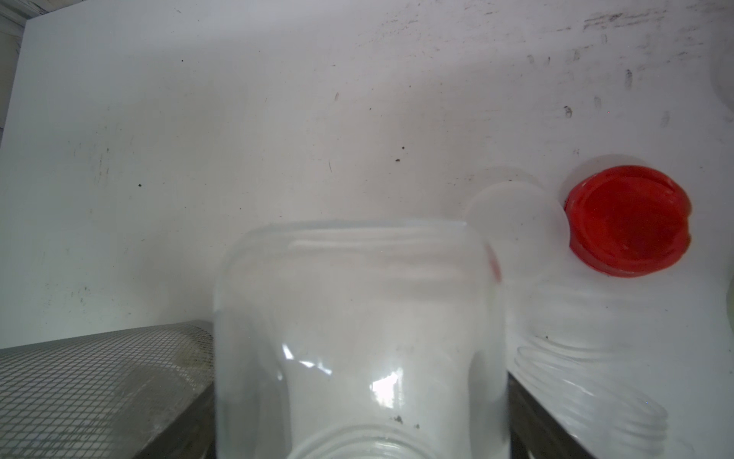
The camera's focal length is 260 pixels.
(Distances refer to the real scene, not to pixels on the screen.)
[request] Quick check: how far is pixel (x=556, y=327) from pixel (x=509, y=350)?
[reply] 0.034 metres
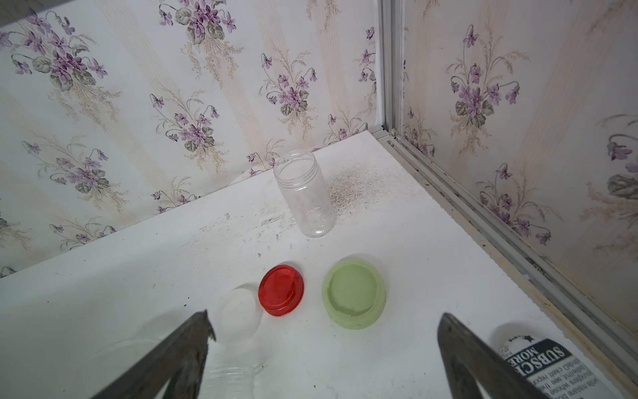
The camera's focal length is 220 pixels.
[request] Quick check: how far is pixel (x=98, y=232) from pixel (x=331, y=232)?
[reply] 0.580 metres
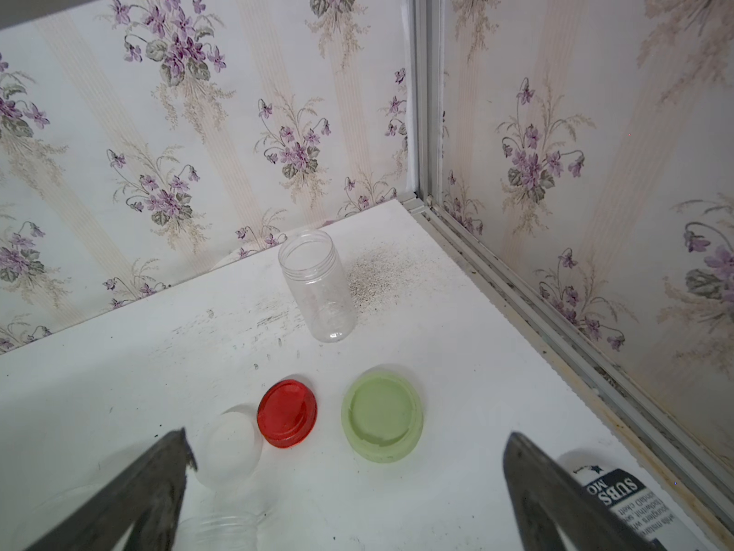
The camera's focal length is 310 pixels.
[request] Quick check: how far is pixel (x=341, y=349) from pixel (x=153, y=487)?
[reply] 0.302 metres
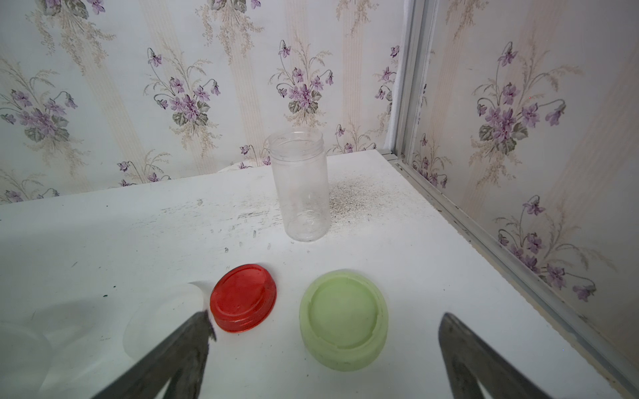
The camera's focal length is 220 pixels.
[request] Quick check: how far is pixel (x=233, y=176) from pixel (x=108, y=245)?
[reply] 0.208 metres
